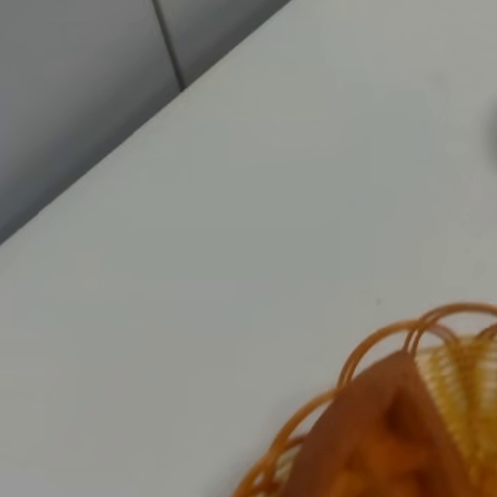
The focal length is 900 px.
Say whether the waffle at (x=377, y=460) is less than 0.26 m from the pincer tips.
Yes
